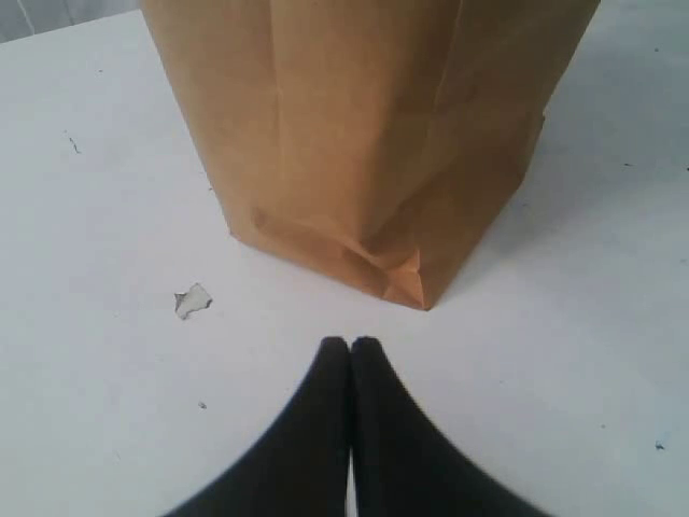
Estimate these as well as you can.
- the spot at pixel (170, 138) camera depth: 40.4 cm
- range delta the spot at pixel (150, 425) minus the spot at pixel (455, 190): -4.4 cm
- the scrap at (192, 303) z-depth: 27.2 cm
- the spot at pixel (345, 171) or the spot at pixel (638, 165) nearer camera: the spot at pixel (345, 171)
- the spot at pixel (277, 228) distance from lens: 27.8 cm
